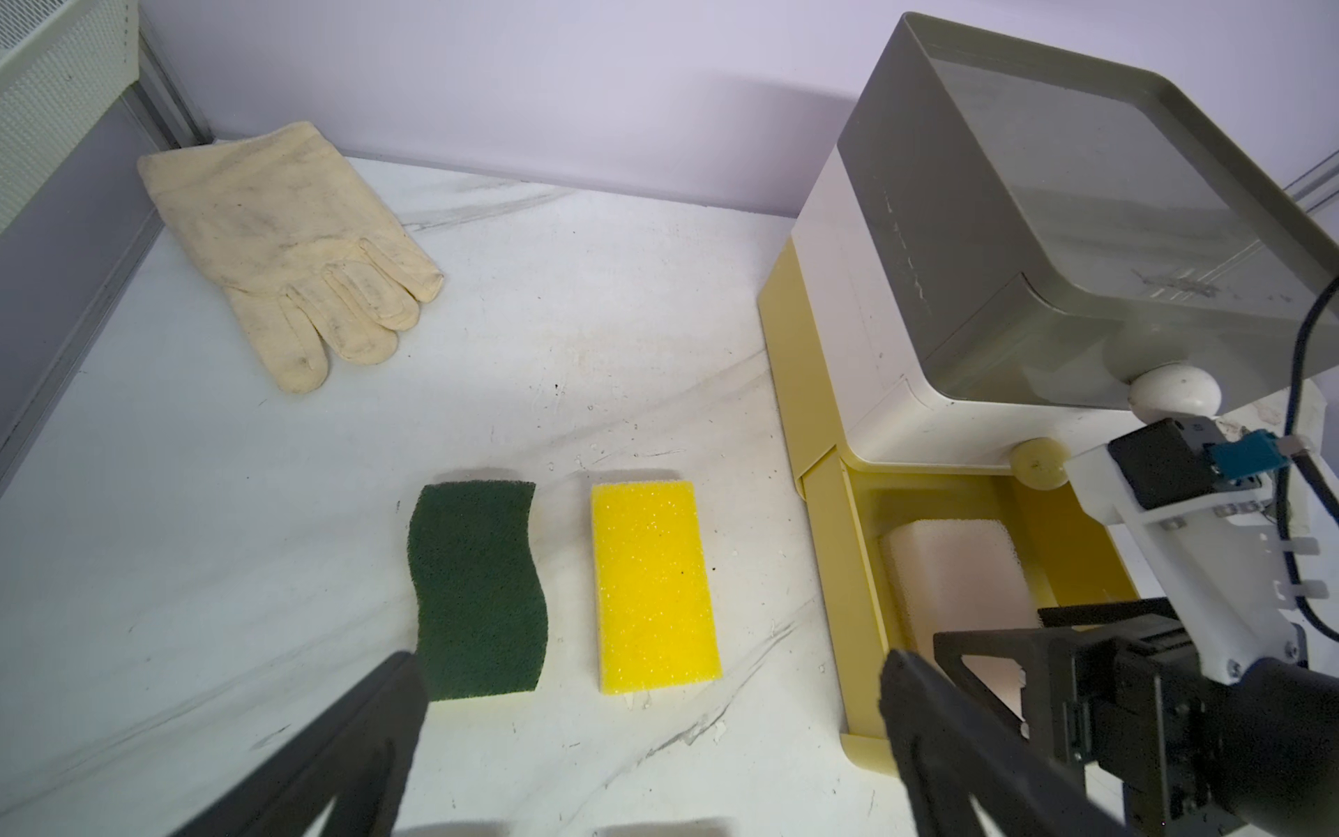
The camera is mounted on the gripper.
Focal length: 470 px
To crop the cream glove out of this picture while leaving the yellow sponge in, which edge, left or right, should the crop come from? left
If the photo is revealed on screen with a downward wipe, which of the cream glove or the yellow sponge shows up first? the cream glove
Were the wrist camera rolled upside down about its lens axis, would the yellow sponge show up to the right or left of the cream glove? left
